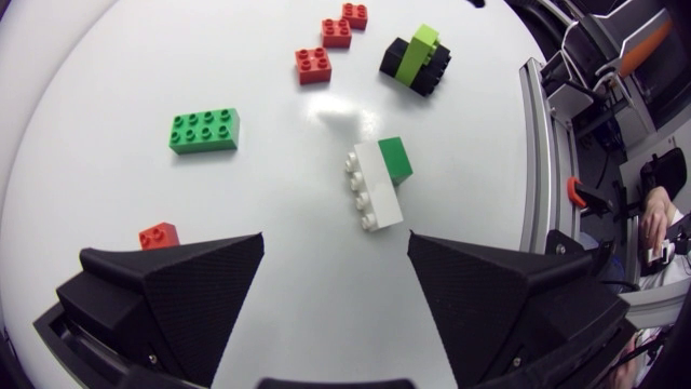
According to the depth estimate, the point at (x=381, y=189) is 6.8 inches from the camera.
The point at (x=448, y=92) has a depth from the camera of 9.8 inches.
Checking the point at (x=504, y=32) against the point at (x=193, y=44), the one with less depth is the point at (x=193, y=44).
